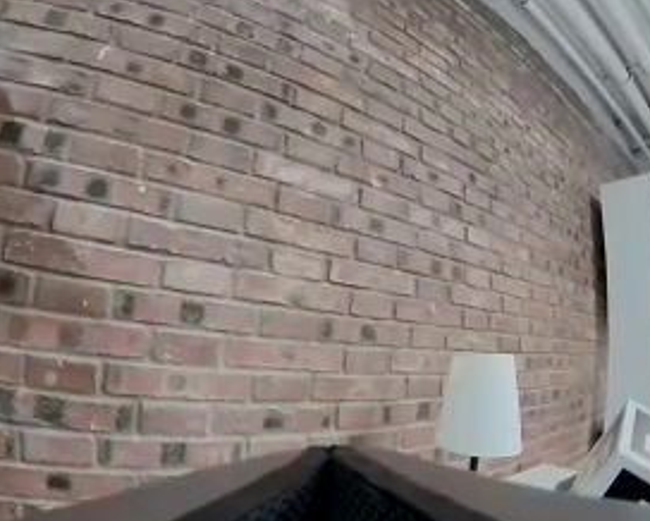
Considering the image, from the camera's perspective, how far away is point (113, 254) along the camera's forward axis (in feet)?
1.718

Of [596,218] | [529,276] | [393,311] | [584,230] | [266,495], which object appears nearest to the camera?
[266,495]

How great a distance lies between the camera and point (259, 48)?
711 millimetres

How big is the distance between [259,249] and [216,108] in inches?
11.05

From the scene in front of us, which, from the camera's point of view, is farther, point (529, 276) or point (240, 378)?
point (529, 276)

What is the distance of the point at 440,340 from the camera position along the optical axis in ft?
2.852

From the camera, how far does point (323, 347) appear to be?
2.273 ft

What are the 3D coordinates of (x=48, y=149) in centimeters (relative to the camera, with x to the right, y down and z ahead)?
(-44.0, -18.0, 48.8)

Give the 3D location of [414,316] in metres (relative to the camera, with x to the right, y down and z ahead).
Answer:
(0.211, 0.132, 0.830)

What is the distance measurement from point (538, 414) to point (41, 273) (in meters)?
1.432

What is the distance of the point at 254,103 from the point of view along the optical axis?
2.256ft

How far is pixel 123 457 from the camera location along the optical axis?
1.586ft

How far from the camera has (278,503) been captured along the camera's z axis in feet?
0.255

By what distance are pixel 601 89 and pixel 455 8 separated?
47.54 inches

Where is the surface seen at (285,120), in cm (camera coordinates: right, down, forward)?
(-8.2, -28.9, 71.9)

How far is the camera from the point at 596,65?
1.645 m

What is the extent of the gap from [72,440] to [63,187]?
391mm

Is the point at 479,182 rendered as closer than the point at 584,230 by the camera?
Yes

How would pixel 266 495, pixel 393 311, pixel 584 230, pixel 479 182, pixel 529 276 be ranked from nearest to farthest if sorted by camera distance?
pixel 266 495 → pixel 393 311 → pixel 479 182 → pixel 529 276 → pixel 584 230

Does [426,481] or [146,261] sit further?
[146,261]

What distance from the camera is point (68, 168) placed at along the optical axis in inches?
19.73

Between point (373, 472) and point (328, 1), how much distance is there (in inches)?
41.57

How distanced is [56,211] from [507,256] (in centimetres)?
116.8
